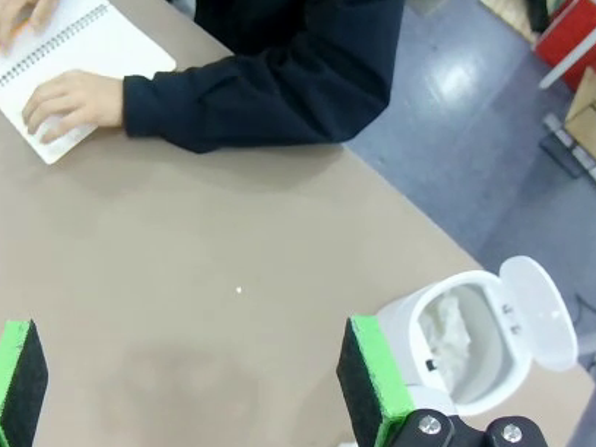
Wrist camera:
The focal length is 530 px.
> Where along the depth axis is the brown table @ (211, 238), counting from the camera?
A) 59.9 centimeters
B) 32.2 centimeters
A
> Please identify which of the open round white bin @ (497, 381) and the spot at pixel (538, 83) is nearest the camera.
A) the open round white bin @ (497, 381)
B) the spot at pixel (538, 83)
A
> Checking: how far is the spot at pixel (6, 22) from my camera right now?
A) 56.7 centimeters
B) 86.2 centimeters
A
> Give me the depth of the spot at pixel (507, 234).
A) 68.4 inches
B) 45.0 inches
A
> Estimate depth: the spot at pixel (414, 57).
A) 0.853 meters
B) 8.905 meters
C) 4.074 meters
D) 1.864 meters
D
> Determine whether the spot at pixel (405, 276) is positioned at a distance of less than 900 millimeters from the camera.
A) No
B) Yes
B
